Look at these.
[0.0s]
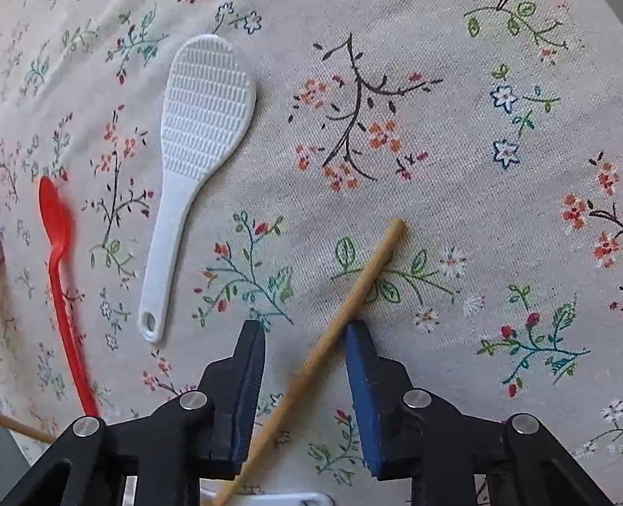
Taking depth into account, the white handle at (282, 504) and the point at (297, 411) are 62 millimetres apart.
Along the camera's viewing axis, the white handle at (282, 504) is 149 millimetres out.
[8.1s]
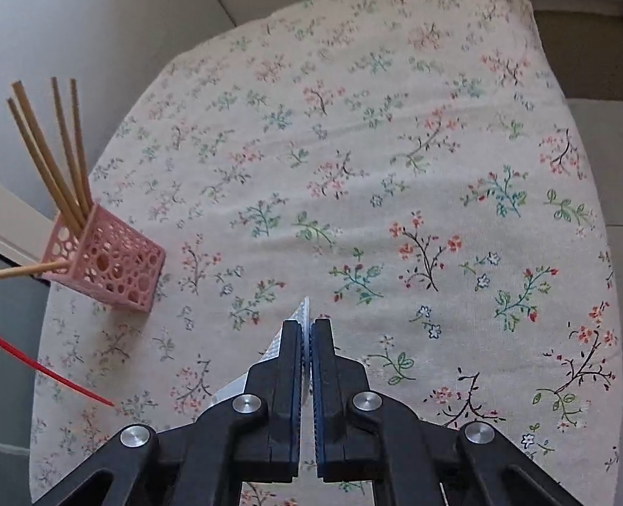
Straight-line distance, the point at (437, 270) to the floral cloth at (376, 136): 144 millimetres.
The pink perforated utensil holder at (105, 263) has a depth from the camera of 280 millimetres.
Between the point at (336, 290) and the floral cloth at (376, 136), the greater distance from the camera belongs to the floral cloth at (376, 136).
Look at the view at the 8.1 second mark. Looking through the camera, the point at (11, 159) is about 435 millimetres away.
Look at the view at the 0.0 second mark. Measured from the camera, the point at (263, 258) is 134 millimetres away.
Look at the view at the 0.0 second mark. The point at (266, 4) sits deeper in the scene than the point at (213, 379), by 26 millimetres.
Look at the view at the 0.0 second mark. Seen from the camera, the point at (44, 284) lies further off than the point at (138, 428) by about 120 millimetres.
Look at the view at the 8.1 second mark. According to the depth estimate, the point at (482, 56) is 303 millimetres from the camera.
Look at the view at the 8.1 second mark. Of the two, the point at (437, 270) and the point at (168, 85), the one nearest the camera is the point at (437, 270).
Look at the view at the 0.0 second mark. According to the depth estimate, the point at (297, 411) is 140 millimetres from the camera.
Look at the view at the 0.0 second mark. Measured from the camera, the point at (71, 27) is 156 millimetres away.
